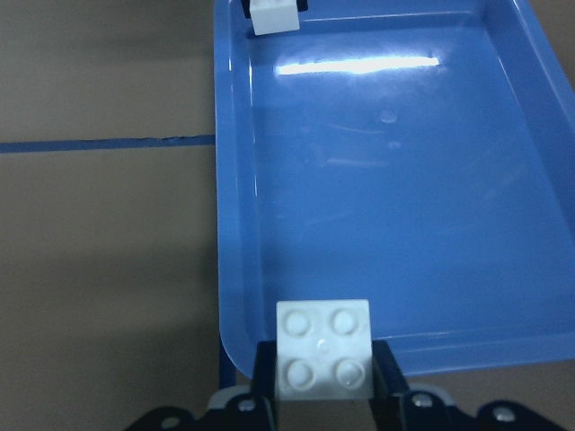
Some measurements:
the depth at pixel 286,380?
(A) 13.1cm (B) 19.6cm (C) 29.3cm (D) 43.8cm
(A) 13.1cm
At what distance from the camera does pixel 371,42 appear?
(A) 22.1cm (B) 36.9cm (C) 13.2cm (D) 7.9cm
(B) 36.9cm
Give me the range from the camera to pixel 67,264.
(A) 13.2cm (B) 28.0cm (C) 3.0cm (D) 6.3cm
(B) 28.0cm
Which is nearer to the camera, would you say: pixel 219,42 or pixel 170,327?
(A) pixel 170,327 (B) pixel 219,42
(A) pixel 170,327
